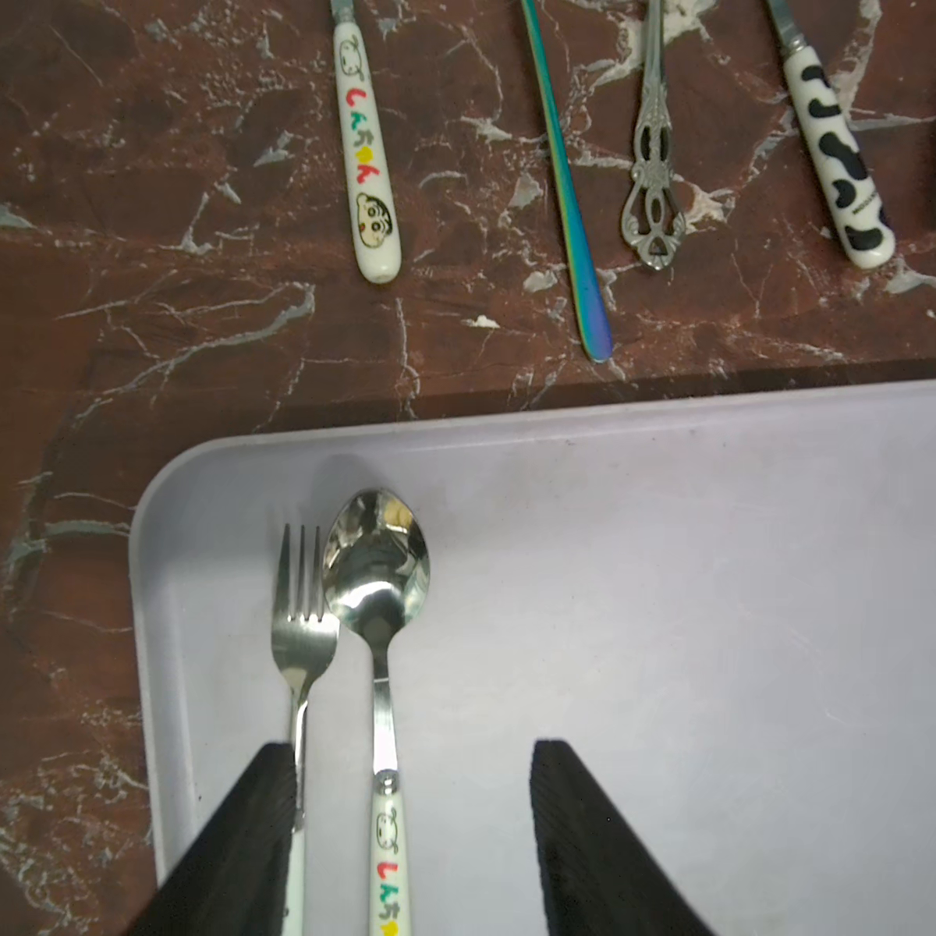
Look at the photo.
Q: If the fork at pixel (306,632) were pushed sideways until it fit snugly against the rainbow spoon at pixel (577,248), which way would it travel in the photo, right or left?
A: right
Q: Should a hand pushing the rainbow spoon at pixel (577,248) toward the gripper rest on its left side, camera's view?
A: no
